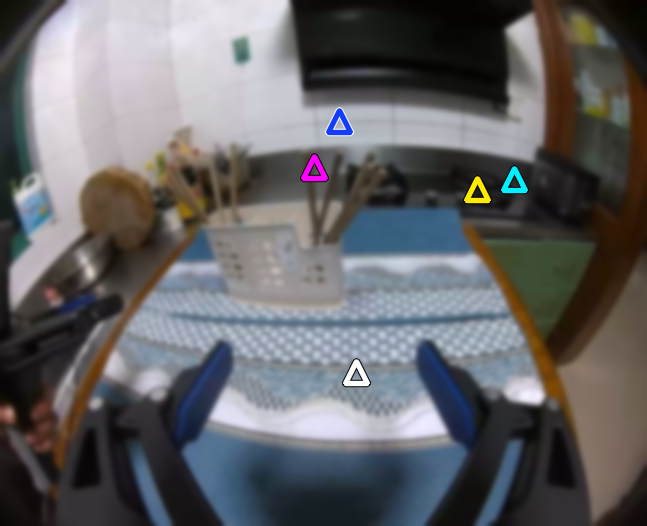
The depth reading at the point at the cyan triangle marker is 89.2 cm.
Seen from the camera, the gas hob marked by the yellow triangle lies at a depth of 73.7 cm.
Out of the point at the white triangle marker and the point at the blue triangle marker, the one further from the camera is the point at the blue triangle marker.
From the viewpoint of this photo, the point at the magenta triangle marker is 102.6 cm away.
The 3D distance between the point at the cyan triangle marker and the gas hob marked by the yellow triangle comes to 45.3 cm.
